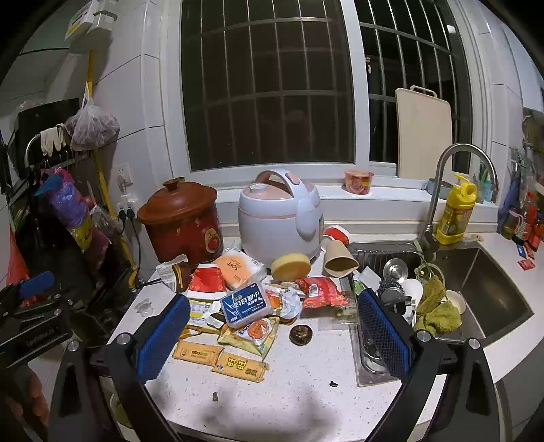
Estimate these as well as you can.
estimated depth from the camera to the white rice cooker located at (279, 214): 0.416 m.
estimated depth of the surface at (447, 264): 0.538 m.
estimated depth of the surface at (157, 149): 0.607 m.
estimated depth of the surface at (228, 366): 0.287 m.
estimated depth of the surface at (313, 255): 0.497 m.
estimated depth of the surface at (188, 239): 0.472 m.
